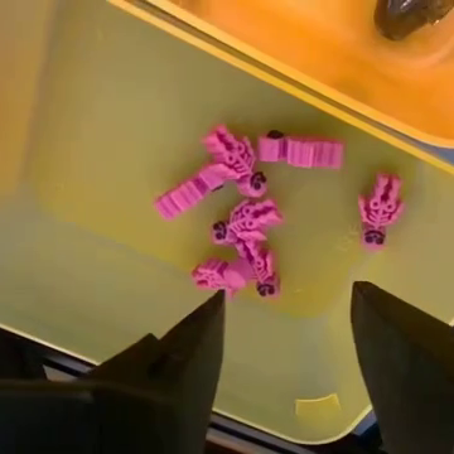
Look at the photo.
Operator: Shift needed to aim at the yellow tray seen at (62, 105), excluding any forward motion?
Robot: left 8.9 centimeters and up 4.6 centimeters
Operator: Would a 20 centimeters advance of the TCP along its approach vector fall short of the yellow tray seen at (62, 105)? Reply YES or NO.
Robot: NO
